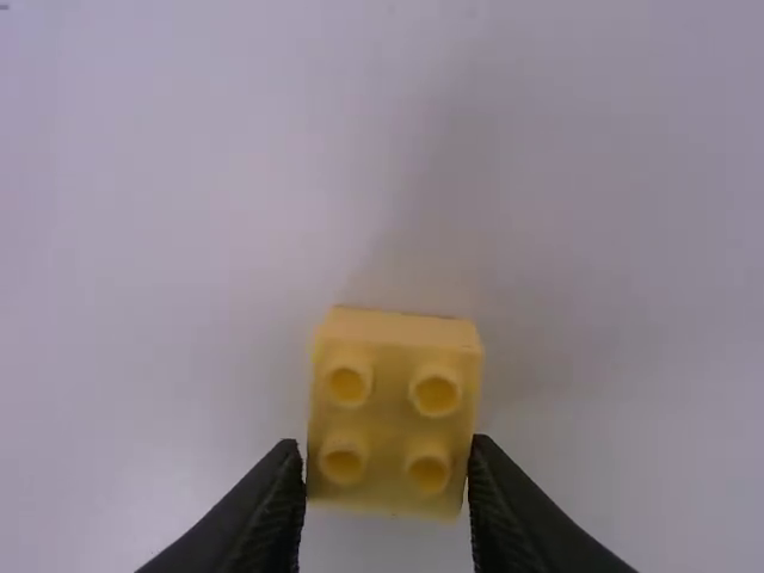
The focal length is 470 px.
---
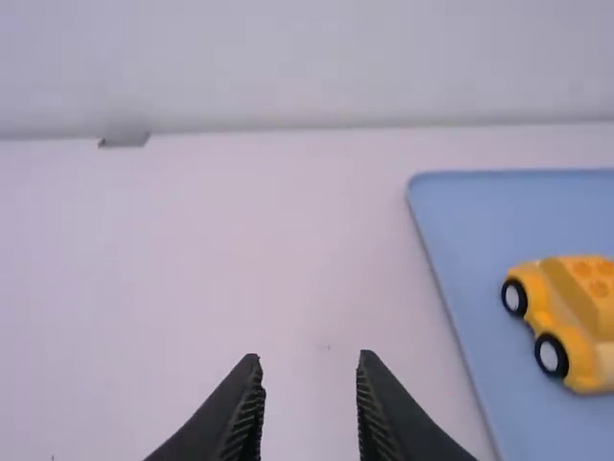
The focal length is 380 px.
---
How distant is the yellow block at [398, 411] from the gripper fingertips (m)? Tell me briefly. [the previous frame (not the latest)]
About 0.016 m.

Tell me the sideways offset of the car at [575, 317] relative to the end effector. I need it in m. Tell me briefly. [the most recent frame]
For the car at [575, 317]: 0.168 m right.

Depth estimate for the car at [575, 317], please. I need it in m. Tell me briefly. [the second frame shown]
That's 0.236 m.

